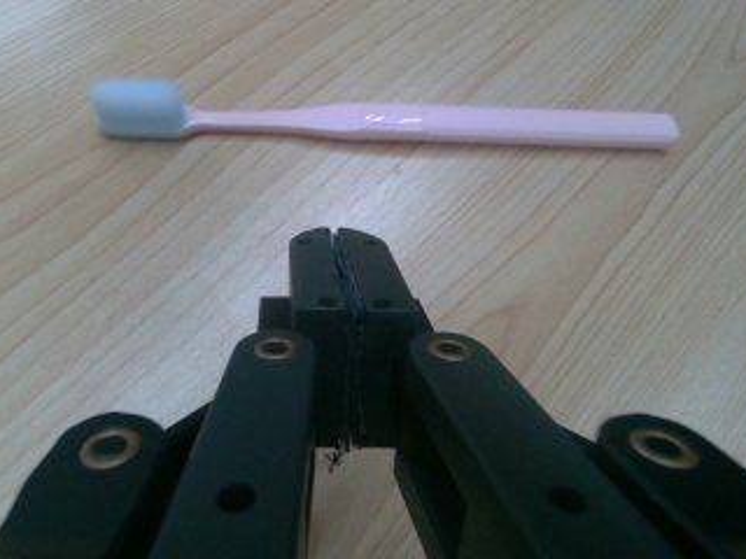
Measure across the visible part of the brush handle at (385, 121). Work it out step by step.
True size ~ 16.1 cm
Endpoints: (187, 115), (676, 131)
Apparent size = sqrt((676 - 187)**2 + (131 - 115)**2) = 489 px
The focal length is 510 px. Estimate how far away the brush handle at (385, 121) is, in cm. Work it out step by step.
Distance = focal length * true size / apparent size = 510 * 16.1 / 489 = 16.8 cm
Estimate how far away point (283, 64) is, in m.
0.176
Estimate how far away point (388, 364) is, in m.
0.084
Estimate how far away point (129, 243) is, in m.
0.147
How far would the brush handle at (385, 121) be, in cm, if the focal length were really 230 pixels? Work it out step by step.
Distance = focal length * true size / apparent size = 230 * 16.1 / 489 = 7.6 cm
